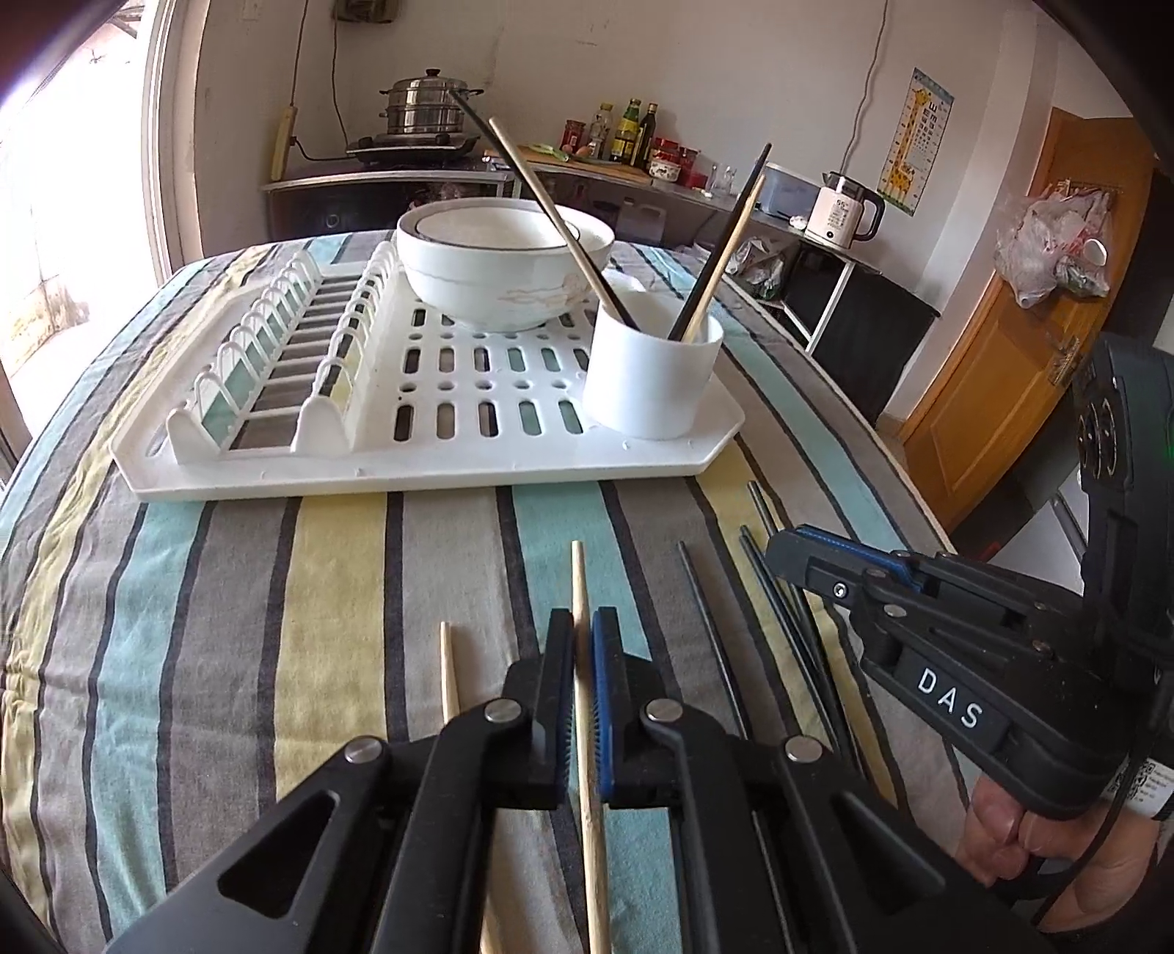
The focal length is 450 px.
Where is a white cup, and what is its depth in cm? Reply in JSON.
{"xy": [646, 382], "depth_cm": 21.5}
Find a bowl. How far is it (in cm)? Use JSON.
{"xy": [485, 287], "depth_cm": 24.1}
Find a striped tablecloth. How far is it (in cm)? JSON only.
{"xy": [242, 588], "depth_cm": 14.9}
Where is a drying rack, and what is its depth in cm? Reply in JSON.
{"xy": [412, 470], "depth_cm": 19.2}
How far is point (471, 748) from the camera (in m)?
0.068
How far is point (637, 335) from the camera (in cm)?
19.8
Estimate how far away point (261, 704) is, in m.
0.123
